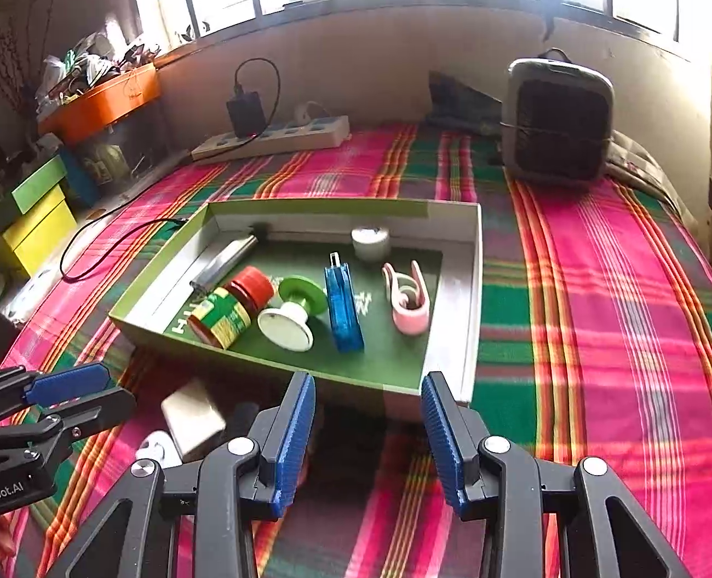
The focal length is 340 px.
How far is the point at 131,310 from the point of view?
0.711ft

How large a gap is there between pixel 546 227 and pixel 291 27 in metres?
0.480

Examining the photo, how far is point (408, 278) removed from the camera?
0.207 metres

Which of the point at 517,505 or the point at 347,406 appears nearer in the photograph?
the point at 517,505

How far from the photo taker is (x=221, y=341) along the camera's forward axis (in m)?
0.183

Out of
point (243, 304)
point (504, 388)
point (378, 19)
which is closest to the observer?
point (504, 388)

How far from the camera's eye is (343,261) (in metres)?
0.250

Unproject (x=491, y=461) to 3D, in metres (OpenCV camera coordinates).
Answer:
(0.033, 0.042, 0.070)

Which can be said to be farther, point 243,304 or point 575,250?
point 575,250

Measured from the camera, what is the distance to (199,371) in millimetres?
195

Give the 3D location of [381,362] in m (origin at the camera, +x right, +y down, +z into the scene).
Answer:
(0.014, 0.041, 0.185)

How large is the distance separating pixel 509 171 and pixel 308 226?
22.7cm

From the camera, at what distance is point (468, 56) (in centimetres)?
38.2

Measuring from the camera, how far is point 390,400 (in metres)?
0.143

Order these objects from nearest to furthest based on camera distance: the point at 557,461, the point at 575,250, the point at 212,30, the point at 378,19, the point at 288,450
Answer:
the point at 288,450 < the point at 557,461 < the point at 575,250 < the point at 378,19 < the point at 212,30

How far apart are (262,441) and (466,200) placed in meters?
0.277

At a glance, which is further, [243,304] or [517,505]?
[243,304]

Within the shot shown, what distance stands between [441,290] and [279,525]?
169mm

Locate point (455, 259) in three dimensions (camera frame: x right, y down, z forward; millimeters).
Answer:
(71, -21, 233)

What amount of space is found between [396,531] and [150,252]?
1.135ft

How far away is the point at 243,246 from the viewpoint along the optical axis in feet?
0.884

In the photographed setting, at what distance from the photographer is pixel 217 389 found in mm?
186

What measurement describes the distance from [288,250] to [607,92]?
33.3 centimetres
